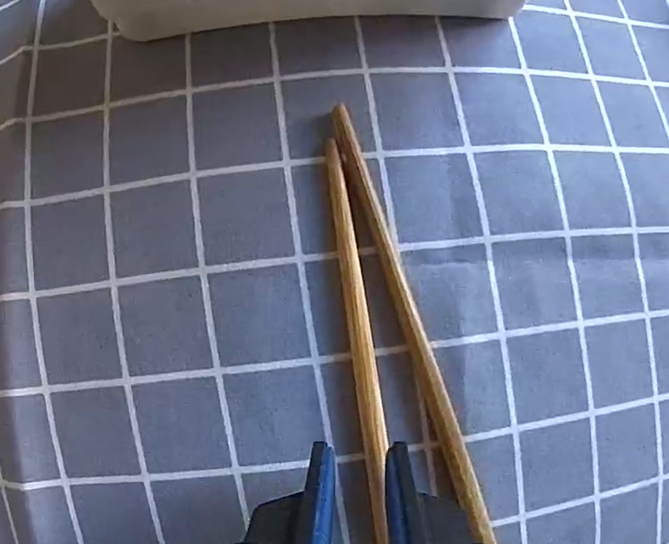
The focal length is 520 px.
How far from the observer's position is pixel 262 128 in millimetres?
145

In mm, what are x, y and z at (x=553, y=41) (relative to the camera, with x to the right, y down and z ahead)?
(73, -81, 155)

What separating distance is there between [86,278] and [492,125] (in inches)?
4.98

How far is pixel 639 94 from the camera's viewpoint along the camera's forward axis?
0.15 metres

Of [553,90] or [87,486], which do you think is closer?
[87,486]

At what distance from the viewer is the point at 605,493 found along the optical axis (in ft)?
0.45

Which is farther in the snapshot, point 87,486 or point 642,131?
point 642,131

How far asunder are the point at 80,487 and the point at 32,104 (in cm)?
12.0

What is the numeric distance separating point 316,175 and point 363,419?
68 millimetres

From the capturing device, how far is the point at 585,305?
5.64 inches

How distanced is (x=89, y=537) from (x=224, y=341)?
0.07 meters

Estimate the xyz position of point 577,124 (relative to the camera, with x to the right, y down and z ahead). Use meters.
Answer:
(0.077, -0.050, 0.151)

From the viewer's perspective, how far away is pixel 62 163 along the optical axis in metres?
0.14

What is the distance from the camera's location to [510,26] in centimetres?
15.5

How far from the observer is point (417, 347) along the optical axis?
136 mm

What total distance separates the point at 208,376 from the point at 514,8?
0.14 metres

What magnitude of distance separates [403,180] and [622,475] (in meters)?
0.11

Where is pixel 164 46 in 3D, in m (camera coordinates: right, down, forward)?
(-0.053, -0.072, 0.147)

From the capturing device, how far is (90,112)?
0.14 m

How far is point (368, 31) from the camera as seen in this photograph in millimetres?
151
